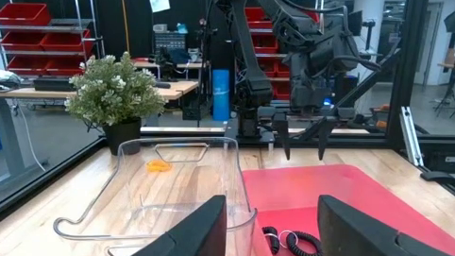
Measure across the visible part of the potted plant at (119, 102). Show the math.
True size: about 17.7 cm
Endpoints: (81, 64), (141, 123)
Size in the image = sqrt((141 - 81)^2 + (123 - 64)^2) = 84 px
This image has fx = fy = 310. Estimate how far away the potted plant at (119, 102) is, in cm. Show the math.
Distance = focal length * true size / size in the image = 310 * 17.7 / 84 = 65.3 cm
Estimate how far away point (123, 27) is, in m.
3.72
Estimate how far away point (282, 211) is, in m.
0.48
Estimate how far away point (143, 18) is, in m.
3.71
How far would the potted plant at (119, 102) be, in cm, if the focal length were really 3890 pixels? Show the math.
Distance = focal length * true size / size in the image = 3890 * 17.7 / 84 = 819.7 cm
